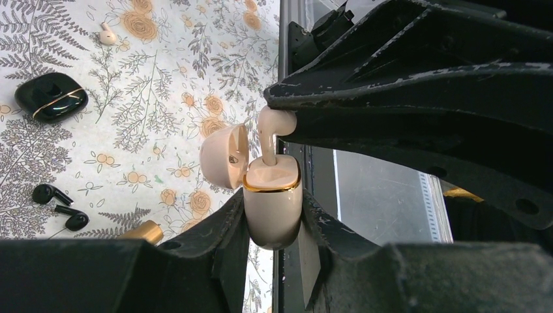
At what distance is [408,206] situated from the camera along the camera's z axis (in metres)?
0.66

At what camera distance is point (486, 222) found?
913mm

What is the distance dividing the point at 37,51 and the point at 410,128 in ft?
1.21

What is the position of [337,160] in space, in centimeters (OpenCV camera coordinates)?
(11.6, 0.1, 54.5)

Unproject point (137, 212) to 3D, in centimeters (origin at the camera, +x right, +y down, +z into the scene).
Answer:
(-15.2, 5.7, 30.1)

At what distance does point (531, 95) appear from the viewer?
0.08 m

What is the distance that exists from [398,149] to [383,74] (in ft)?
0.11

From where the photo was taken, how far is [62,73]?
0.926 feet

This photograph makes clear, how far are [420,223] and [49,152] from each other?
710 millimetres

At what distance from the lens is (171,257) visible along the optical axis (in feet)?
0.14

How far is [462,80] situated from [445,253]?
8.2cm

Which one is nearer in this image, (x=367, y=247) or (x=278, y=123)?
(x=367, y=247)

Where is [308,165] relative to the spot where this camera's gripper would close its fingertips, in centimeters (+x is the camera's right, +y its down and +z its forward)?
(5.5, -0.7, 34.0)

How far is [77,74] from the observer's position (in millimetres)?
309

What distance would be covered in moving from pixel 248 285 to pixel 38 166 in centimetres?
25.9

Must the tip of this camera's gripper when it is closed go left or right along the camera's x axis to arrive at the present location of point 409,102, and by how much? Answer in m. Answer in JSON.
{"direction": "right", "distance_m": 0.052}

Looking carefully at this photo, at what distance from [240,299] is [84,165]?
25.9cm

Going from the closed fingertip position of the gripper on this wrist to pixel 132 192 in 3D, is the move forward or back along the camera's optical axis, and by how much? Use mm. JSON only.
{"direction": "forward", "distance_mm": 155}

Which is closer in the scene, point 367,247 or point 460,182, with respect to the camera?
point 367,247

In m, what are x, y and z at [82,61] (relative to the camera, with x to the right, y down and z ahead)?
(-0.223, -0.112, 0.316)

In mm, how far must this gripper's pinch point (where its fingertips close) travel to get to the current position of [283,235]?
46

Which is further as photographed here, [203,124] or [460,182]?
[203,124]

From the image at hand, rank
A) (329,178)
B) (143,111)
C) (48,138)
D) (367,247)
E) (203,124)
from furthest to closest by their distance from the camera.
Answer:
(329,178) → (203,124) → (143,111) → (48,138) → (367,247)

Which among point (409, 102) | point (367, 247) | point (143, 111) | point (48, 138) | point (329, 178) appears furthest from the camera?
point (329, 178)

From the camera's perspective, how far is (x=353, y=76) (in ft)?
0.39

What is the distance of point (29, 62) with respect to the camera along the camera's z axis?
28.5 cm

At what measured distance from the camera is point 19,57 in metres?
0.28
